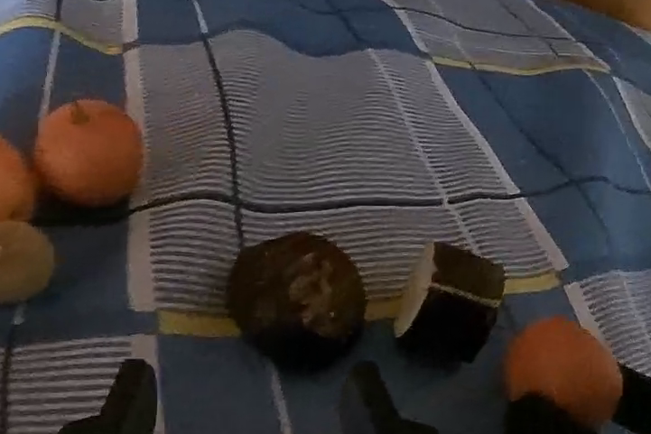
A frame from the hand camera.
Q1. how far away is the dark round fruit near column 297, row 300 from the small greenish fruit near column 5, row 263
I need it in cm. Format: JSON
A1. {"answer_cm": 8.6}

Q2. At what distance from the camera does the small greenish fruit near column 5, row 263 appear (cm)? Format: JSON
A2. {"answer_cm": 15.2}

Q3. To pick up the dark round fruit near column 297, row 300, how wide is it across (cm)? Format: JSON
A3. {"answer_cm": 4.4}

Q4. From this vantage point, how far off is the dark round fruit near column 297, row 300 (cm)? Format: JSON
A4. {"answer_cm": 15.8}

